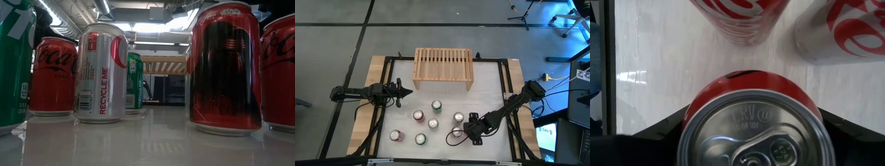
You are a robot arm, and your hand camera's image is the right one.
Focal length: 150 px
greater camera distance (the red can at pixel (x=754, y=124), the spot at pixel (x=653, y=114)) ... spot at pixel (x=653, y=114)
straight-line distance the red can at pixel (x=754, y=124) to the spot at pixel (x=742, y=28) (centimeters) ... 5.4
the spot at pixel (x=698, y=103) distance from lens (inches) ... 2.7
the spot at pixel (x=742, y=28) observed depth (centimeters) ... 8.5
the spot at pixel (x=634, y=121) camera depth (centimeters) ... 18.4
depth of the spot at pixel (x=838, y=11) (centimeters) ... 7.7
